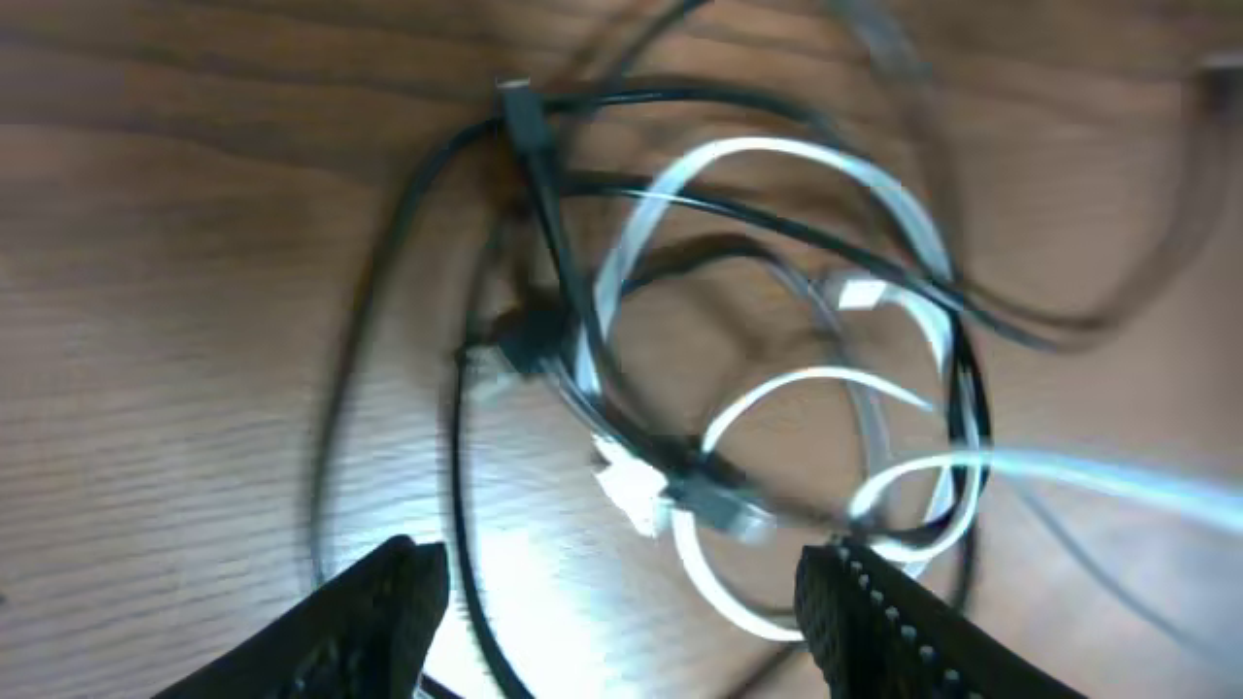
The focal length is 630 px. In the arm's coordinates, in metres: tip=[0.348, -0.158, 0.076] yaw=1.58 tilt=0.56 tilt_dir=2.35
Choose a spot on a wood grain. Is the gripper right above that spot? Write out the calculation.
Wood grain: pixel (222, 125)
Spot straight below the gripper: (494, 451)
Offset right in the picture: about -0.060 m
Offset up in the picture: about 0.080 m
Picture right, in the arm's axes = (cos(yaw), sin(yaw)) = (cos(1.58), sin(1.58)) = (-0.009, 1.000)
Picture up, in the arm's axes = (-sin(yaw), cos(yaw)) = (-1.000, -0.009)
Move = offset right * picture right + offset up * picture up = -0.060 * (-0.009, 1.000) + 0.080 * (-1.000, -0.009) = (-0.079, -0.061) m
New position = tip + move = (0.348, -0.158) + (-0.079, -0.061) = (0.269, -0.219) m
Distance to move = sqrt((-0.079)^2 + (-0.061)^2) = 0.100 m
Lined up (within 0.02 m)? 0.100 >= 0.02, so no
